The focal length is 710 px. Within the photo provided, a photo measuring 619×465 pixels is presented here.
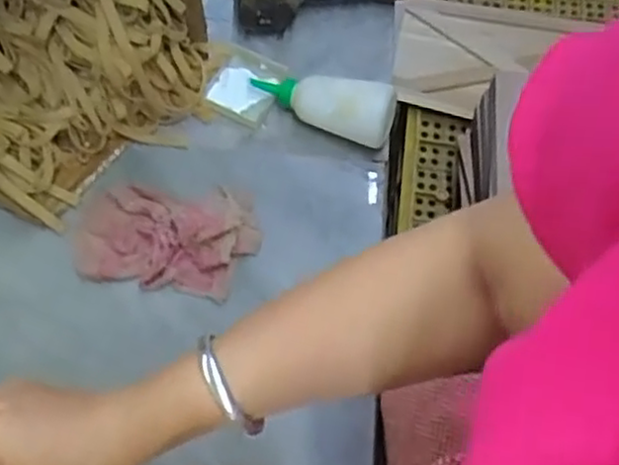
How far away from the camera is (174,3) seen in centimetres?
69.4

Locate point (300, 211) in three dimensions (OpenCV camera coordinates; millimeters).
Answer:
(-9, -23, 714)

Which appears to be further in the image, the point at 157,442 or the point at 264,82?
the point at 264,82

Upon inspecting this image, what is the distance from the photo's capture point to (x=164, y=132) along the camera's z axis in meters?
0.746

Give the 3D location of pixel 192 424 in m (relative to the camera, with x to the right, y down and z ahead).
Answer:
(-0.063, 0.102, 0.395)

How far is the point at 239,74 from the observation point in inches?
29.82

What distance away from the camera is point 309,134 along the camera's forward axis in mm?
738

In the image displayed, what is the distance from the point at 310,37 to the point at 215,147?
171mm

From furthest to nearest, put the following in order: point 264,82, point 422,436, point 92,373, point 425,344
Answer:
1. point 264,82
2. point 92,373
3. point 422,436
4. point 425,344

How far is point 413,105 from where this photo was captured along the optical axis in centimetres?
115.5

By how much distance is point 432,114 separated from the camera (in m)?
1.156

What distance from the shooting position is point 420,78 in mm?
1156

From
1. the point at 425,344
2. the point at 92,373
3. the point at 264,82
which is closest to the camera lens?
the point at 425,344

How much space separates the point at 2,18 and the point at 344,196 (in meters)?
0.363

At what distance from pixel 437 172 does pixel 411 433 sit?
0.648m

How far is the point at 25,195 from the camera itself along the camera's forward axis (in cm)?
68.3

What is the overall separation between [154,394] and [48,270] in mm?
369

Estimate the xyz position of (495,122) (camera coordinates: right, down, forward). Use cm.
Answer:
(24.1, -14.4, 91.2)

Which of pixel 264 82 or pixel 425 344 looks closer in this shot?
pixel 425 344

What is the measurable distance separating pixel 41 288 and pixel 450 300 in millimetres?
482

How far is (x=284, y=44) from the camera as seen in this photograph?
0.775m

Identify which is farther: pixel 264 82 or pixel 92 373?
pixel 264 82

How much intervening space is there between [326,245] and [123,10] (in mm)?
303
